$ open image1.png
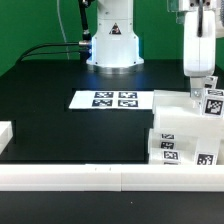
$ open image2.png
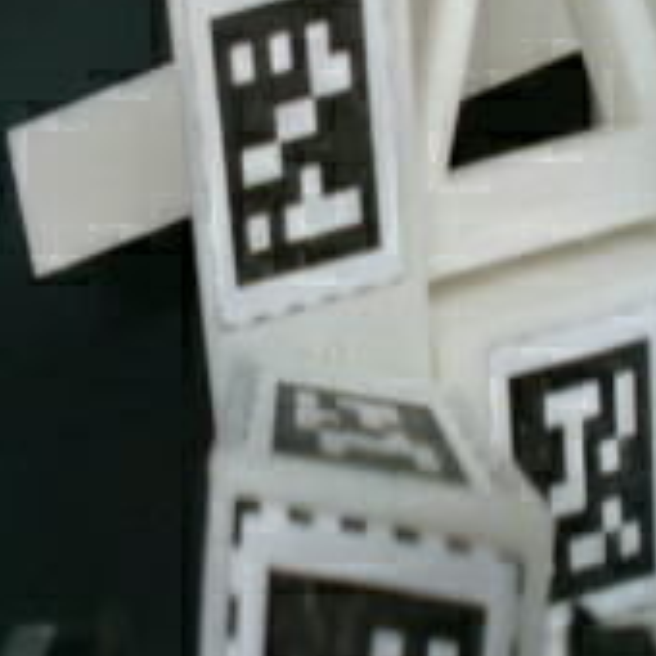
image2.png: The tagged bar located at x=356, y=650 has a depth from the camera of 7.0 cm.
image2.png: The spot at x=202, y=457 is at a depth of 18.6 cm.
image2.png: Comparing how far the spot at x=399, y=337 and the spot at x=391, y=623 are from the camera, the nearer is the spot at x=391, y=623.
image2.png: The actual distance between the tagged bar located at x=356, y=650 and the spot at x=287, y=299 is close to 3.3 cm.
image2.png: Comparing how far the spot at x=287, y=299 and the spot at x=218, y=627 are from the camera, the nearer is the spot at x=218, y=627.
